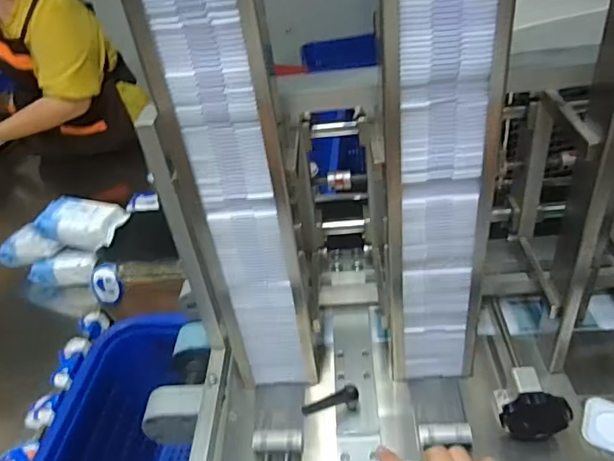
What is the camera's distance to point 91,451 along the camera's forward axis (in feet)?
3.285

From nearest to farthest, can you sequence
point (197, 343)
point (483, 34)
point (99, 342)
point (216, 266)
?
1. point (483, 34)
2. point (216, 266)
3. point (197, 343)
4. point (99, 342)

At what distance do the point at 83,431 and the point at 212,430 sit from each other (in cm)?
47.0

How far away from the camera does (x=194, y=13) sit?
0.396 m

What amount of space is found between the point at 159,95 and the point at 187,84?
1.08 inches

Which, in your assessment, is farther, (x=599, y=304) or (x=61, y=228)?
(x=61, y=228)

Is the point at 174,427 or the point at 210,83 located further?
the point at 174,427

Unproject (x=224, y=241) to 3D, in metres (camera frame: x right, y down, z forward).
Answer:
(-0.088, 0.011, 0.552)

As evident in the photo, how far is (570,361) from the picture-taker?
744mm

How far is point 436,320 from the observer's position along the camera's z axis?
628 millimetres

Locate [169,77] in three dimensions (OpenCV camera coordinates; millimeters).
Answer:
(-117, -131, 430)

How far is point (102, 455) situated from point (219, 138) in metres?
0.821

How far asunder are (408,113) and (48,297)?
1048mm

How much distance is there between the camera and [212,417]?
2.142 ft

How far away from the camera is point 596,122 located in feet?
1.558

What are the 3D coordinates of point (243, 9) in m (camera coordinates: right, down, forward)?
(-0.049, -0.173, 0.389)

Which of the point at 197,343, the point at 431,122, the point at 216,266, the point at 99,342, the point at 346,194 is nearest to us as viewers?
the point at 431,122

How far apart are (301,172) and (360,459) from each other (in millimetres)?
337

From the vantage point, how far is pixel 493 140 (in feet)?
1.529

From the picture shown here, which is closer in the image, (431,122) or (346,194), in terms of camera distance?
(431,122)

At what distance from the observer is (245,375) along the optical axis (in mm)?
702

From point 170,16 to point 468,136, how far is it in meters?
0.278

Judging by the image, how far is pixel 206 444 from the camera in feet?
2.053
